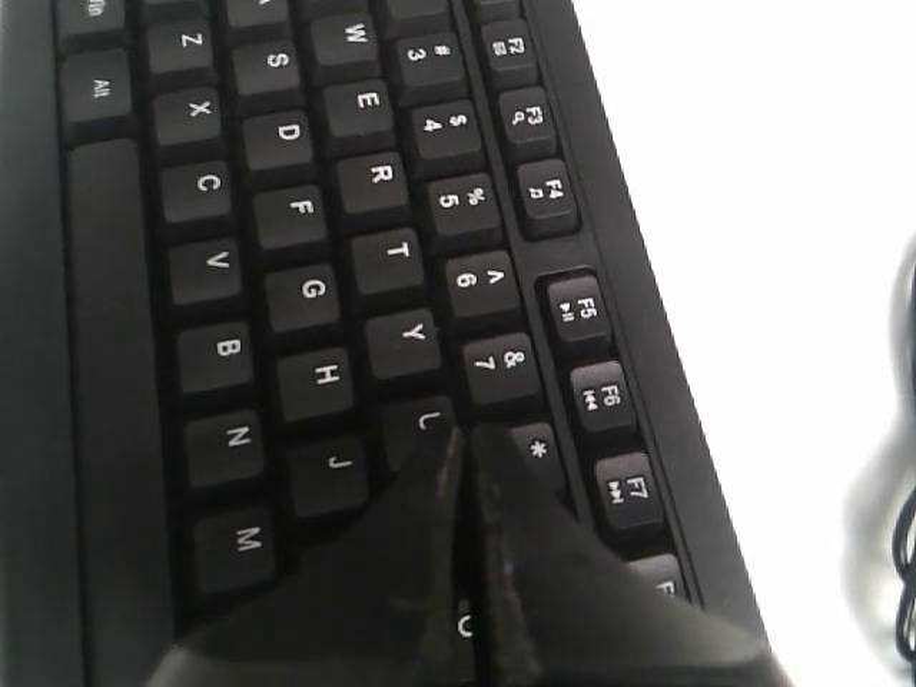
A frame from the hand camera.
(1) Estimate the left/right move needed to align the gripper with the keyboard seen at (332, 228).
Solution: left: 1.1 inches
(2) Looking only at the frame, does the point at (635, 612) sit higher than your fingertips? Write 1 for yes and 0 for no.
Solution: 0
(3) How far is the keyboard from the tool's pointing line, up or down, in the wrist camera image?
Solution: up: 1.4 inches
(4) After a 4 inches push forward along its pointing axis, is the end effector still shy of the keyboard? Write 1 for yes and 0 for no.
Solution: 0
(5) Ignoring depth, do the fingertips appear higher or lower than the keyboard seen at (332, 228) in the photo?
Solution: lower
